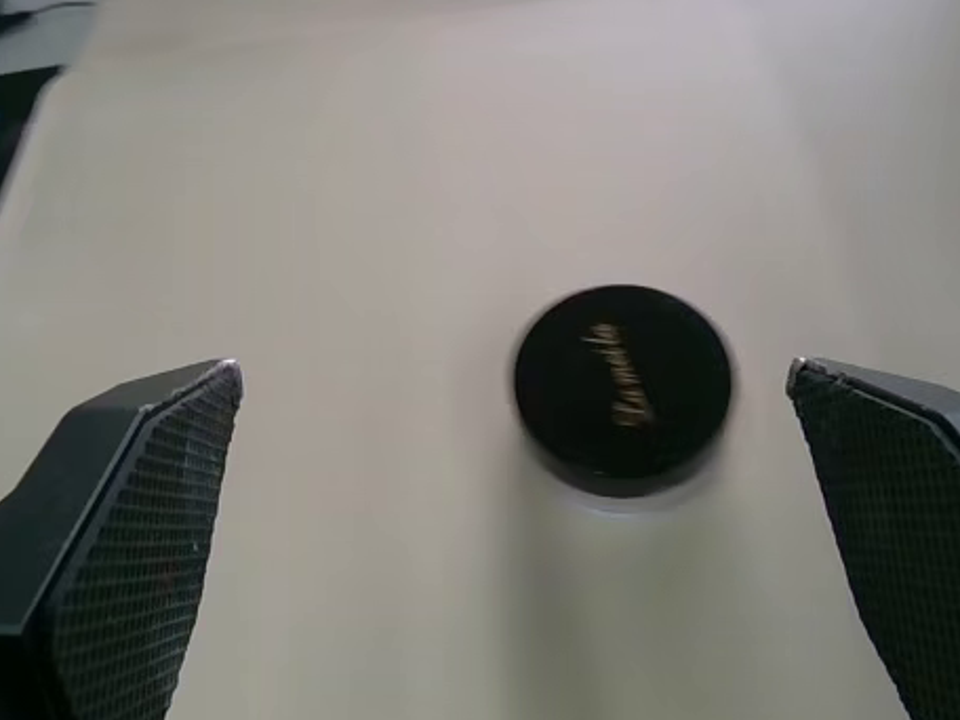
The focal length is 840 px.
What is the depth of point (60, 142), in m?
0.331
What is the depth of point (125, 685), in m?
0.066
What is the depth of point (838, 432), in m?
0.090
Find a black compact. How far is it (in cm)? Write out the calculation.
Pixel: (622, 375)
Endpoints: (514, 392), (731, 392)
Apparent size = 731 − 514 = 217 px
True size ≈ 4.8 cm
Depth = focal length × true size ÷ apparent size = 840 × 4.8 ÷ 217 = 18.6 cm
